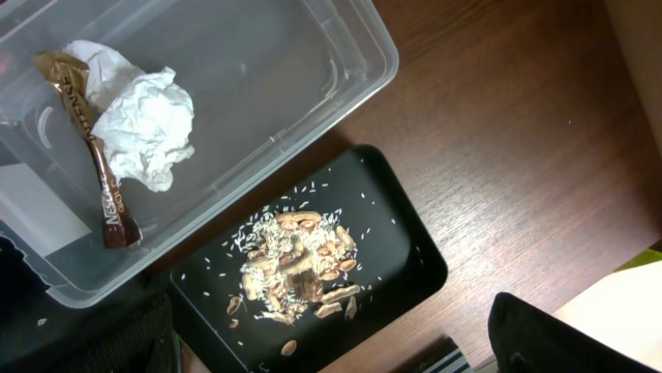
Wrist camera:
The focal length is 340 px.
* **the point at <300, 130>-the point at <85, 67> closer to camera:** The point at <85, 67>.
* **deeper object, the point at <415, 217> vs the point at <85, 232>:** The point at <415, 217>.
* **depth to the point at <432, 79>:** 0.373 meters.
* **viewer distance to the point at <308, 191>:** 0.366 meters.
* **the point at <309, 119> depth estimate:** 0.352 meters.
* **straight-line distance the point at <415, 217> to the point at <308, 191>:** 0.119 meters.
